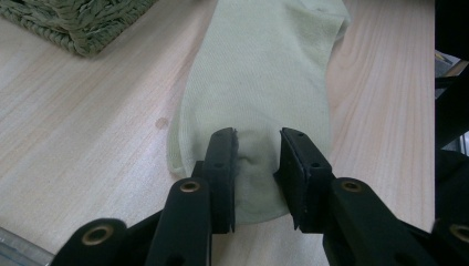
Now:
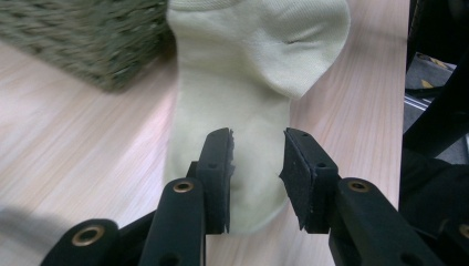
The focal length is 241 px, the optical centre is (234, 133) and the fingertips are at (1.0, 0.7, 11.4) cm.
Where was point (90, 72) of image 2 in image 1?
[54, 28]
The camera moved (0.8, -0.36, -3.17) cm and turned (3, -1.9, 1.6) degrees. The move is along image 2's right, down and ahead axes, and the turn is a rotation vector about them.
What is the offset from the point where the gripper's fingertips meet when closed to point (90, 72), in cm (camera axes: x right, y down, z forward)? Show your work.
Same point in image 1: (54, 28)
Lens distortion: small
Corrected for the turn = (54, 28) rotated by (-3, 1.9, -1.6) degrees = (67, 50)
Shift in x = 67 - 90 = -23 px
Pixels from centre = 67 - 234 = -167 px
Depth = (focal length * move right - pixels from centre * move ahead) / shift = (241 * 0.8 - (-167) * (-3.17)) / (-23) = (192.8 - 529.39) / (-23) = -336.59 / (-23) = 14.6 cm
Right of the camera: about -8.9 cm
Down from the camera: about -3.7 cm
Offset = (right, down, depth) - fingertips = (-8.9, -3.7, 14.6) - (1.0, 0.7, 11.4) = (-9.9, -4.4, 3.2) cm
Is that point where the fingertips would close? no
